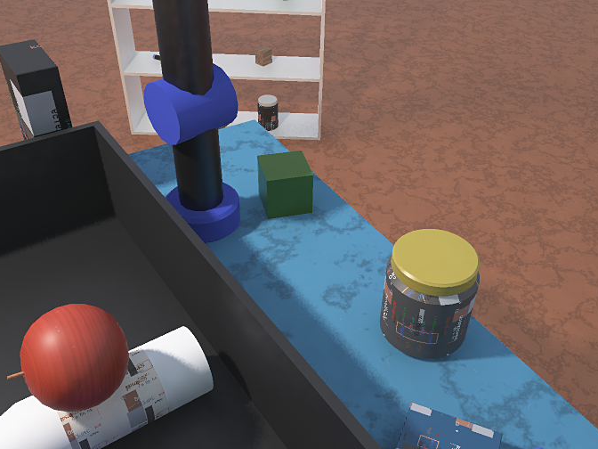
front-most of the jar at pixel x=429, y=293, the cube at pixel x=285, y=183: jar
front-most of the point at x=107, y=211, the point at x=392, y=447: point at x=392, y=447
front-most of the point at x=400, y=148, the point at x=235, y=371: point at x=235, y=371
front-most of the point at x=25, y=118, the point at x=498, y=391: point at x=498, y=391
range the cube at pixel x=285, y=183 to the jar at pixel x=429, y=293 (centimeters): 25.4
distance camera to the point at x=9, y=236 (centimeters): 69.3
